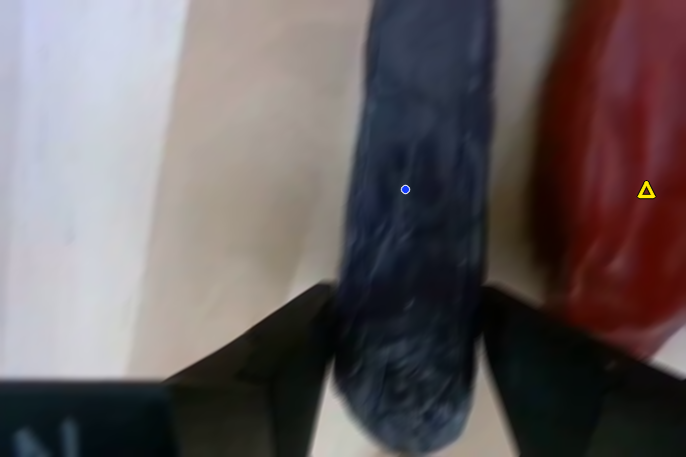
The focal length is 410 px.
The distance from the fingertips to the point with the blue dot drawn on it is three centimetres.
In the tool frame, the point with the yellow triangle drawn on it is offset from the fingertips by six centimetres right, three centimetres up and zero centimetres back.
